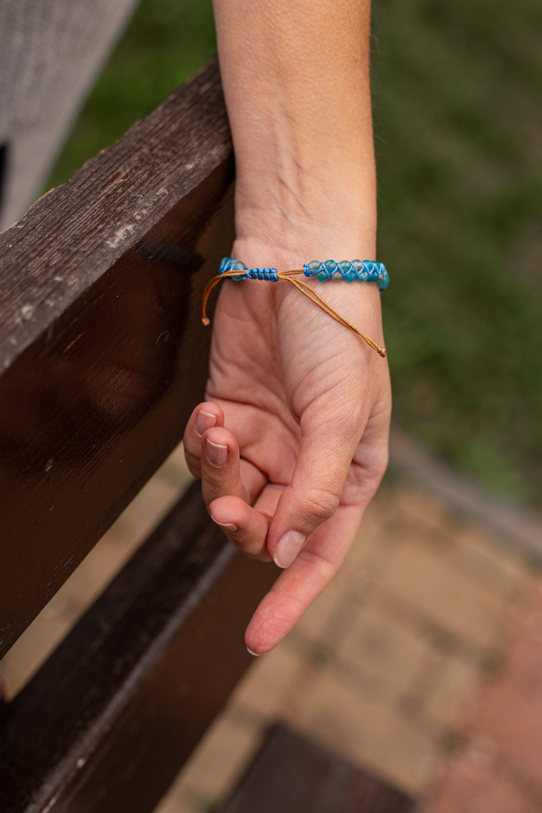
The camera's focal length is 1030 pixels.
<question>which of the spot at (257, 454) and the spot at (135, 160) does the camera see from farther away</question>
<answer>the spot at (257, 454)</answer>
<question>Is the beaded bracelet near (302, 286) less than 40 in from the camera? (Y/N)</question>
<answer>Y</answer>
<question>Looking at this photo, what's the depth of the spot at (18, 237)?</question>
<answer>13.1 in</answer>
